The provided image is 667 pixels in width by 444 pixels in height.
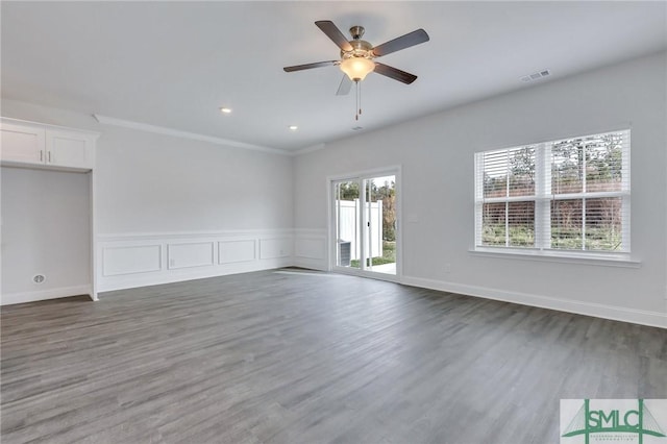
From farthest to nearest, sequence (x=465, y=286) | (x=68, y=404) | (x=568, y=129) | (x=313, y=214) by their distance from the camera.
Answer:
(x=313, y=214) → (x=465, y=286) → (x=568, y=129) → (x=68, y=404)

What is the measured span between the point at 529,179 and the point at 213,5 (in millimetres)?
4118

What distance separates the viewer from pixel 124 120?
5.14m

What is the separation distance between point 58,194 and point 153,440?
4.63m

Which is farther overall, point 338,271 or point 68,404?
point 338,271

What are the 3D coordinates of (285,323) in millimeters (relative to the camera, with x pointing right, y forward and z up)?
(-535, 3451, -1122)

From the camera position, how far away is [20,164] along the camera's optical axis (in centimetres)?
411

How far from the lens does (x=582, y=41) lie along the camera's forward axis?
2973mm

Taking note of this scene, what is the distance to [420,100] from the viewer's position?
14.5 ft

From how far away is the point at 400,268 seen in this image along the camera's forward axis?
5516 millimetres

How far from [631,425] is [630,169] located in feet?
9.25

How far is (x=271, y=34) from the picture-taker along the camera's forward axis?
282 cm

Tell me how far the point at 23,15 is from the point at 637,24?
5.16 meters

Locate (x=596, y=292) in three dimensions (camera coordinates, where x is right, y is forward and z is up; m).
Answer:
(3.02, 3.58, -0.81)

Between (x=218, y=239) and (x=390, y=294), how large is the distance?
3678 millimetres

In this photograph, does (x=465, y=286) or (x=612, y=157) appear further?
(x=465, y=286)

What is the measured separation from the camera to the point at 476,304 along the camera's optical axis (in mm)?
4129

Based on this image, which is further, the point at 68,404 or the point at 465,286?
the point at 465,286

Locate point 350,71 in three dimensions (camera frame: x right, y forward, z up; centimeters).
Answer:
(15, 276, 133)

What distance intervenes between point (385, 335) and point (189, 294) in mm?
3217

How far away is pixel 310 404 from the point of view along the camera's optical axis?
1962 mm

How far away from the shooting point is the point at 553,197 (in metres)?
3.92

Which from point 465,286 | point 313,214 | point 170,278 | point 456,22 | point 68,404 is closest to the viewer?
point 68,404
